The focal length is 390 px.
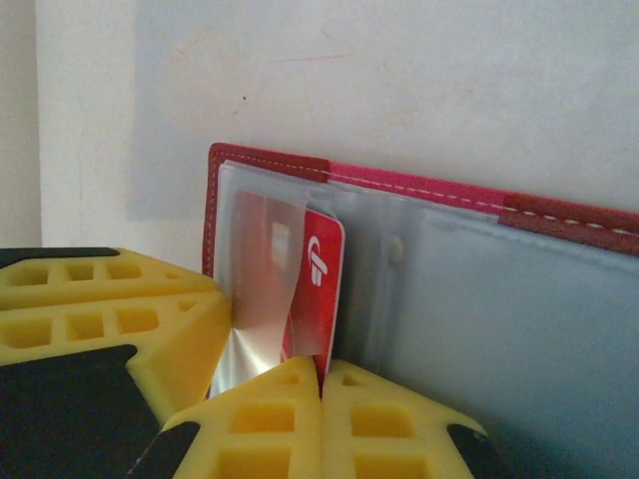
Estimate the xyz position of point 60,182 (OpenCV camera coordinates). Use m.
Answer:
(-0.251, -0.056, 0.379)

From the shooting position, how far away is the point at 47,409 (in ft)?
0.266

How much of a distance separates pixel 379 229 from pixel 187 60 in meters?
0.123

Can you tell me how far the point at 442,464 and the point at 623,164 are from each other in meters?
0.051

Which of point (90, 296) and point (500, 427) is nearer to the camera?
point (500, 427)

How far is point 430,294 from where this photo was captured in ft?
0.259

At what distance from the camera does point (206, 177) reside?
15.4 centimetres

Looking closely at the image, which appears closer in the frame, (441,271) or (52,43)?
(441,271)

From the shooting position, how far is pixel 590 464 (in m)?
0.062

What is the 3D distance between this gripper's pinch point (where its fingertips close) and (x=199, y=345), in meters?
0.038

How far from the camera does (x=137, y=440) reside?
9.6 centimetres

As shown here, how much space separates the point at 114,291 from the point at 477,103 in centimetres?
10.4

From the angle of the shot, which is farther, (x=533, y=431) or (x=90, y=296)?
(x=90, y=296)

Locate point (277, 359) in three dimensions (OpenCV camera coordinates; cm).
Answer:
(-1.1, 3.4, 11.0)

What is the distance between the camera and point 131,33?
20.6cm

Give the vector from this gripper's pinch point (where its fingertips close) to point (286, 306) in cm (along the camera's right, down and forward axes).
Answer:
(-1.0, -1.6, 1.1)

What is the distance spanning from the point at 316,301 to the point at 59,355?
0.187 feet

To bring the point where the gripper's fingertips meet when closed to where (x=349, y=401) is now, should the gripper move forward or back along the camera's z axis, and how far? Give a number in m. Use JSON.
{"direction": "back", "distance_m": 0.023}

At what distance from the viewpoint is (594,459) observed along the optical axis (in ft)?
0.203

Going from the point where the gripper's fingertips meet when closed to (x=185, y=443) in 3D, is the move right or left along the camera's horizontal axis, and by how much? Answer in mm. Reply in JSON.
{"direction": "left", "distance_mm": 21}

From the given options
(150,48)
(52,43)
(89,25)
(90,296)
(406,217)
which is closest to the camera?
(406,217)

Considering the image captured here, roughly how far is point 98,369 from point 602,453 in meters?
0.095

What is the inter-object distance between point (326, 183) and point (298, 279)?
0.083ft

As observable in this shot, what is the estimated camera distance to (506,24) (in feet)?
0.225

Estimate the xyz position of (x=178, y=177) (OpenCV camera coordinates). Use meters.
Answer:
(-0.061, -0.028, 0.173)

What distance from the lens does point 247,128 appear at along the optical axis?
0.427 ft

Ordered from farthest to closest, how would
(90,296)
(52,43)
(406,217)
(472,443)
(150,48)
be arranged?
(52,43) → (150,48) → (90,296) → (406,217) → (472,443)
